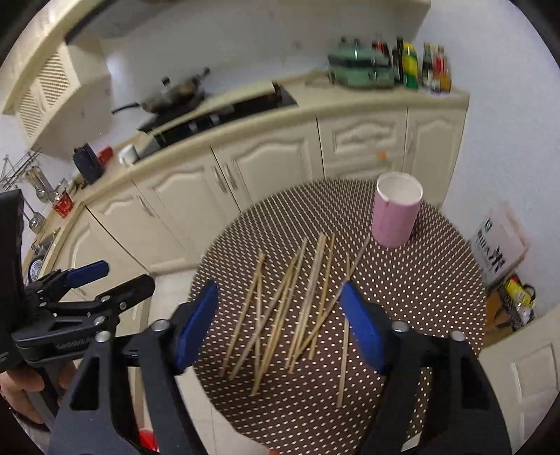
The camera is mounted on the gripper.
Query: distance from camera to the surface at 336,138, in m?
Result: 0.745 metres.
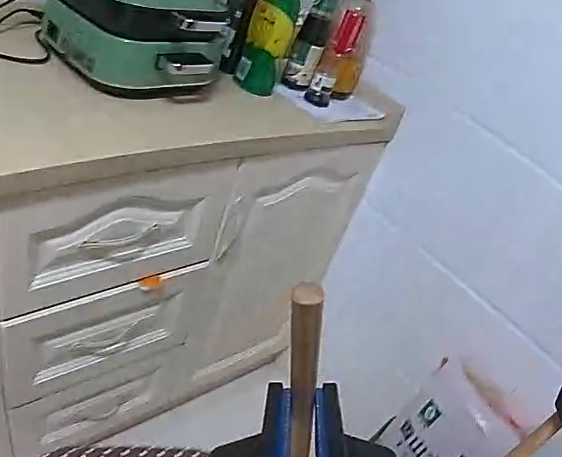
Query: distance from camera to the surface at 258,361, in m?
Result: 1.422 metres.
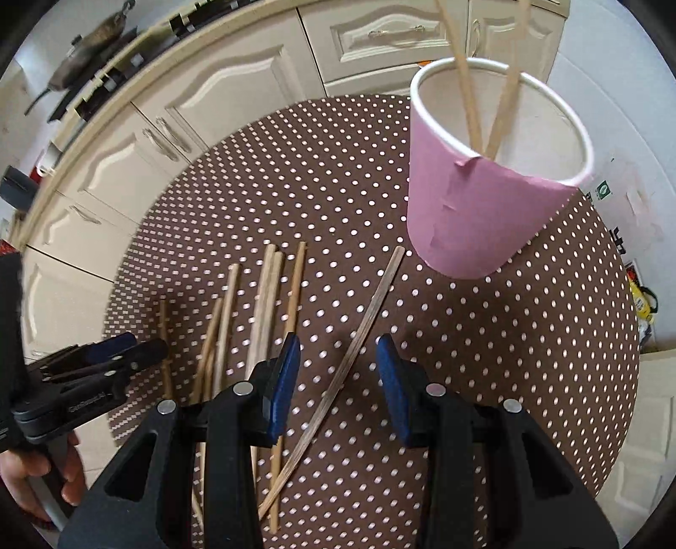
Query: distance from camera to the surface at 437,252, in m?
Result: 0.138 metres.
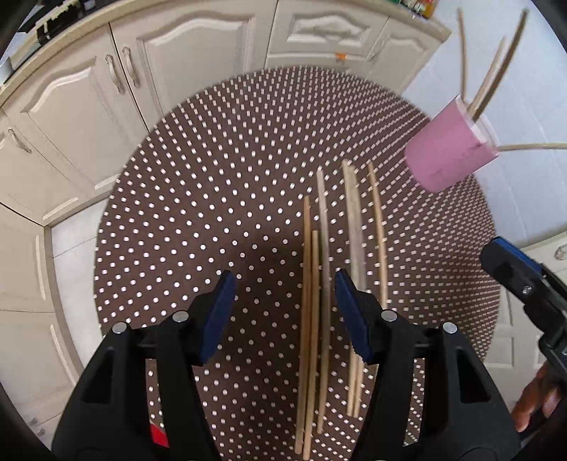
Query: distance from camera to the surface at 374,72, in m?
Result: 0.708 metres.
